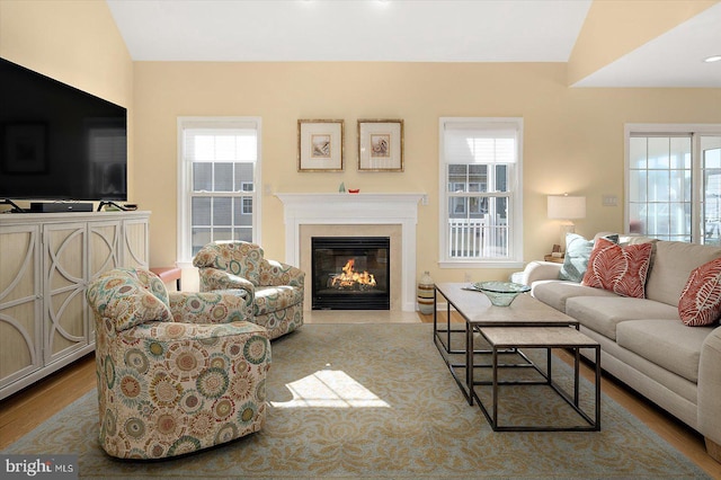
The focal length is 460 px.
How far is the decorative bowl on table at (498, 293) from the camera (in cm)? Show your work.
Opposite edges: (473, 286), (529, 291)
Physical span ≈ 38.3 cm
Apparent span = sqrt((529 - 473)^2 + (291 - 286)^2) = 56 px
Distance = focal length * physical span / apparent span = 460 * 38.3 / 56 = 314.6 cm
